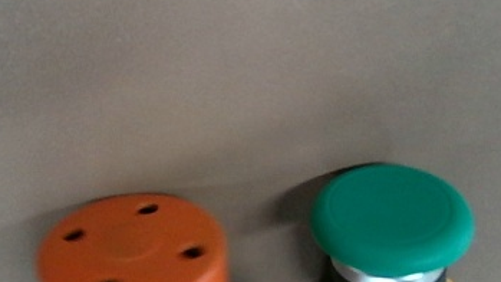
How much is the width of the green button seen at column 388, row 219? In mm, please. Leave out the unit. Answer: 38
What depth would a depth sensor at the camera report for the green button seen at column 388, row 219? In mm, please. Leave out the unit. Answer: 136
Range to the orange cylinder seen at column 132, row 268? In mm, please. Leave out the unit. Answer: 125
